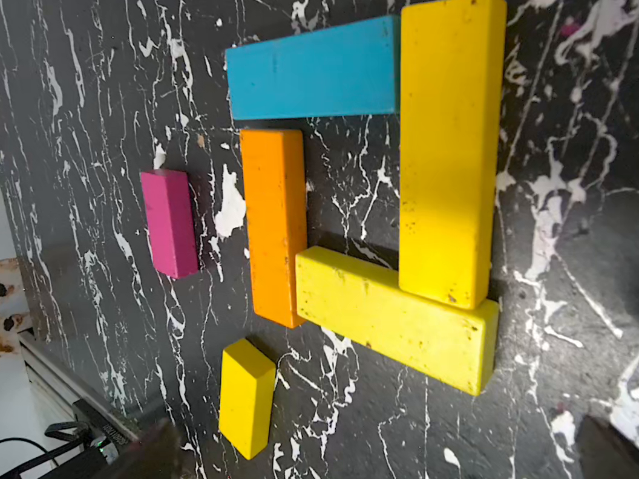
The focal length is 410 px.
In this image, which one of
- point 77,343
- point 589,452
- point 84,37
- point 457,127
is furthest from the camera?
point 77,343

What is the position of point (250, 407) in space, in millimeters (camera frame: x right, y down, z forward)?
(-36, 88, 245)

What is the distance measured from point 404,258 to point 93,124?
292 mm

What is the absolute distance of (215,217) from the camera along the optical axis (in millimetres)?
250

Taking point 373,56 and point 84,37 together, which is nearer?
point 373,56

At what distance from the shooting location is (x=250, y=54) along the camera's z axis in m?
0.17

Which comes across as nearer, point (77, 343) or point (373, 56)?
point (373, 56)

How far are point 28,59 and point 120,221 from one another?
18.0 cm

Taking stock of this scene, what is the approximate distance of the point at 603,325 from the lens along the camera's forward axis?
115 mm

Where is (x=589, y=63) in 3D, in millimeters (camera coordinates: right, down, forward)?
(75, -46, 100)

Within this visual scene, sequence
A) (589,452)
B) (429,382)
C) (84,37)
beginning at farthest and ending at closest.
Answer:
(84,37) > (429,382) > (589,452)

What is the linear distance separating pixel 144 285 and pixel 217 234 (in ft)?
0.39

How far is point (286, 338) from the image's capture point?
9.07 inches

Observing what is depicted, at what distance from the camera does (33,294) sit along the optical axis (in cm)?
58.3

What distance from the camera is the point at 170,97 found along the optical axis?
0.25 metres

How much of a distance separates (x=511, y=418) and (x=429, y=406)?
0.04 meters

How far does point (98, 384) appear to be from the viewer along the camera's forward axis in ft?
1.60

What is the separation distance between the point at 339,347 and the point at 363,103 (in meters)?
0.11

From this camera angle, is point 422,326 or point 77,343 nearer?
point 422,326

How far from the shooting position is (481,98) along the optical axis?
0.11m

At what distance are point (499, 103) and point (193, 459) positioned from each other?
35.0 centimetres

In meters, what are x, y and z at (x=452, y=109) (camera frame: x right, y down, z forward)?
(0.041, -0.037, 0.116)

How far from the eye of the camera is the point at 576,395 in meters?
0.13
